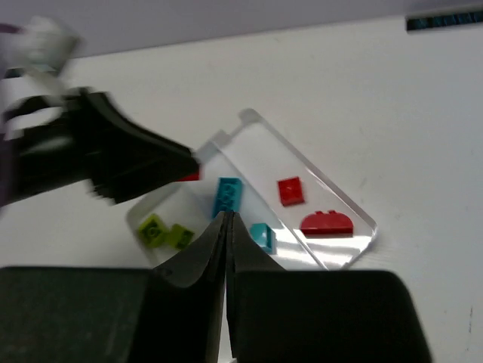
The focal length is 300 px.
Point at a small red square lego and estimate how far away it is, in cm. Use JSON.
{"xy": [290, 193], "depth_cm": 39.8}
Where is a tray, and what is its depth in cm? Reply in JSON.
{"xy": [253, 154], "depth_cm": 45.8}
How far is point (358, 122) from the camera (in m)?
0.424
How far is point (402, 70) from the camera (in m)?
0.429
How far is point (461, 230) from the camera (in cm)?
33.6
